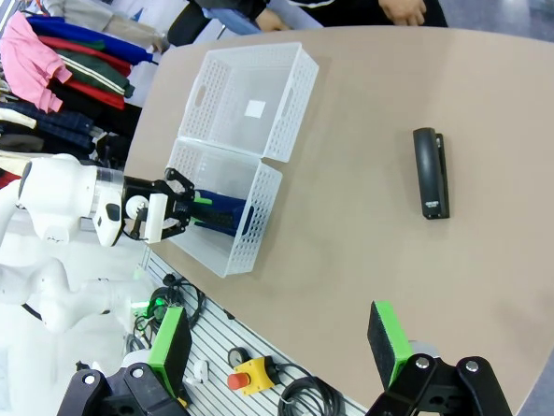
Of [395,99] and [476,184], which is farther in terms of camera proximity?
[395,99]

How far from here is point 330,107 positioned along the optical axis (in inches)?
22.38

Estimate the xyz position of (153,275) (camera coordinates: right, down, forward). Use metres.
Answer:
(-0.425, 0.230, 1.104)

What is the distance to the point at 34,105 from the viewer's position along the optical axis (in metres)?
1.49

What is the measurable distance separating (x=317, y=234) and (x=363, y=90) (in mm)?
252

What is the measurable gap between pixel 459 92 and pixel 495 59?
3.19 inches

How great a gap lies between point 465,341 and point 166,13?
13.591 ft

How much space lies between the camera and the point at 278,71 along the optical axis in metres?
0.66

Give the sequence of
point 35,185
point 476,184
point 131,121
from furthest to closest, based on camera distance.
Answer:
point 131,121, point 35,185, point 476,184

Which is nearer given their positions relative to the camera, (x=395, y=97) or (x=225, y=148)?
(x=395, y=97)

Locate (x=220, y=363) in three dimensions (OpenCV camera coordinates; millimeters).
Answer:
(-153, 416, 839)

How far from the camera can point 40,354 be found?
5.405ft

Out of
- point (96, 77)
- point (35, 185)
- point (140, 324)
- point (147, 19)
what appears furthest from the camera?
point (147, 19)

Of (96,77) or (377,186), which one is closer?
(377,186)

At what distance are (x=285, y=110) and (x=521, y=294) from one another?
1.484 ft

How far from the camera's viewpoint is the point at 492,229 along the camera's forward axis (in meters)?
0.37

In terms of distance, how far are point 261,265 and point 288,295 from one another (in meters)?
0.08

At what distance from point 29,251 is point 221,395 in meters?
1.54

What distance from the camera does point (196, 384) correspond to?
88.2 cm

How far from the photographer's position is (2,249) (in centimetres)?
146.9

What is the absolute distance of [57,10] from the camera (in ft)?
7.36

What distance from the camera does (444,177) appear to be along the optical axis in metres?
0.41

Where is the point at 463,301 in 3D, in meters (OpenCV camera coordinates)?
(0.242, 0.120, 0.383)
